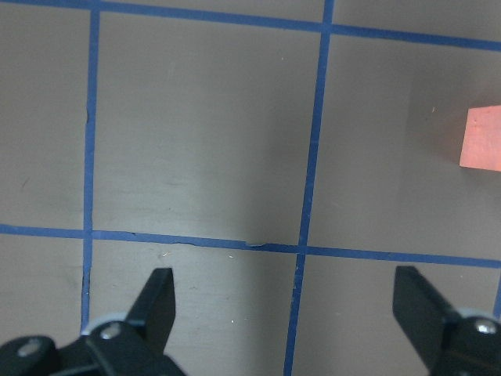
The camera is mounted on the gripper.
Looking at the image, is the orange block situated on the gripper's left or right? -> right
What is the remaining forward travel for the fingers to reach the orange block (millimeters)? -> 229
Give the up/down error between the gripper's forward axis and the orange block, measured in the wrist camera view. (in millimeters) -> 28 up
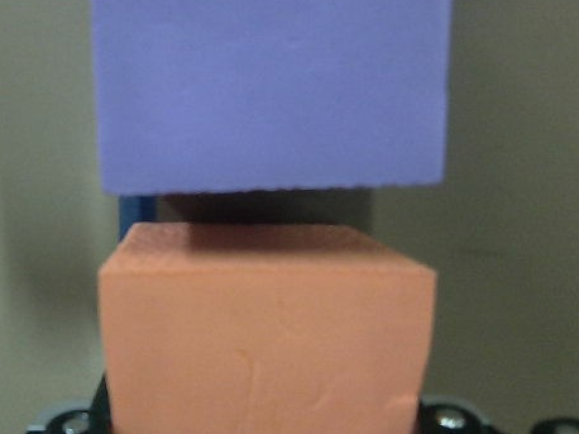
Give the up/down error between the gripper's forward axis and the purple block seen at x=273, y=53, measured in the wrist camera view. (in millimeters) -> 78 up
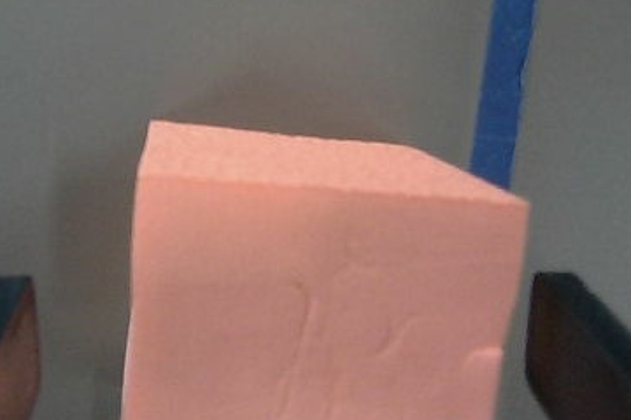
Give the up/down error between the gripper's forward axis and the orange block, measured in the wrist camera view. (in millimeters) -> 18 up
